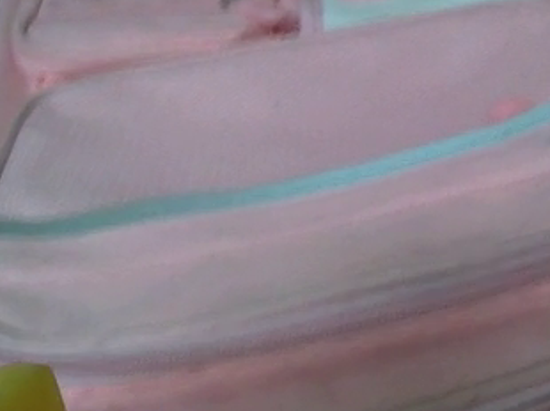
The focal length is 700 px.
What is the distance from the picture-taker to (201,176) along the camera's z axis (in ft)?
0.779

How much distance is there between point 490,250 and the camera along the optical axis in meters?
0.187

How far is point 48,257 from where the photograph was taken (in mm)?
220

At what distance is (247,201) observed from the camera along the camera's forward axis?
224 millimetres

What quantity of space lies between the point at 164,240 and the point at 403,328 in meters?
0.078

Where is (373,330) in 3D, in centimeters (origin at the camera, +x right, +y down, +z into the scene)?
(2.6, 3.2, 18.4)

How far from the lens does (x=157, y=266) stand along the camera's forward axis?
21.0 cm

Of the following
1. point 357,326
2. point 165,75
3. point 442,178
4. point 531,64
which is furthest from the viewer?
point 165,75

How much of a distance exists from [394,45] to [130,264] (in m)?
0.134

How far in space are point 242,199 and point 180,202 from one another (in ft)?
0.065

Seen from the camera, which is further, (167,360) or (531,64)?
(531,64)

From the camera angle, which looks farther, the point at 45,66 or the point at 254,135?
the point at 45,66

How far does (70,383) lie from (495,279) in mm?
113

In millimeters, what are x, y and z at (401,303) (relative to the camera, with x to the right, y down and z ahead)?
(33, 26, 184)

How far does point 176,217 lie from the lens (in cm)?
22.4

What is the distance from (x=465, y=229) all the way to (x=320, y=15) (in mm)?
149

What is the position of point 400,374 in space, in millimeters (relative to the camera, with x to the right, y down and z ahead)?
(31, 42, 176)

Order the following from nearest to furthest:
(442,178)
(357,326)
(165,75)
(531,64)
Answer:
(357,326) → (442,178) → (531,64) → (165,75)

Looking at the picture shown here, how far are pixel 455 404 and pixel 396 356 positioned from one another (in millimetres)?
19

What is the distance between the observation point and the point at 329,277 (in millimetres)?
193

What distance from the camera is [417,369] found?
17.6 centimetres

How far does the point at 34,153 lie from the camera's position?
0.260 metres

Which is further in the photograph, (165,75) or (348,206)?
(165,75)
